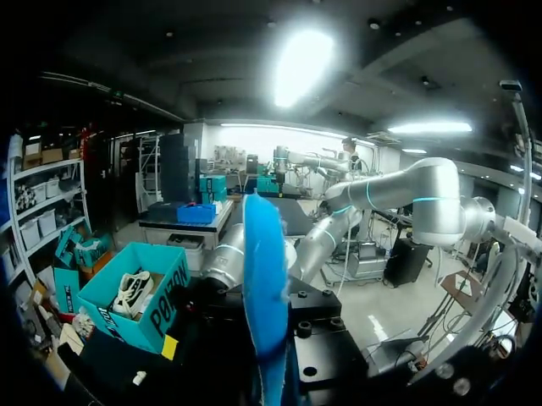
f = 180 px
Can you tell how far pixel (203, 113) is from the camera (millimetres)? 3508 millimetres
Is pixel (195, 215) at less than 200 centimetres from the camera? yes
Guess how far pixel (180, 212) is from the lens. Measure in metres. 1.252 metres
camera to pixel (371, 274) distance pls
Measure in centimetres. 171.0 centimetres
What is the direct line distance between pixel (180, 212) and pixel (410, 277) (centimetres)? 239.5 centimetres
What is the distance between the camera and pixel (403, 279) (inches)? 57.3 inches
